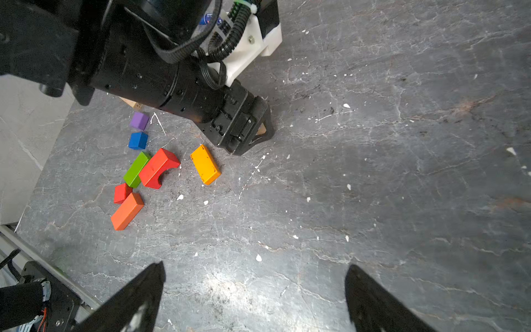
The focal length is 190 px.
would the gripper's fingertips end up short of the green block at pixel (131, 178) after going 50 cm forward?
A) Yes
B) No
B
Is the orange block at pixel (131, 205) to the left of the fingers?
A) Yes
B) No
A
Should the green block at pixel (131, 178) be moved right or left so that it lands in the horizontal middle of the photo?
A) right
B) left
A
Would 50 cm of travel straight ahead put the fingertips further forward than the orange block at pixel (131, 205)?
A) Yes
B) No
A
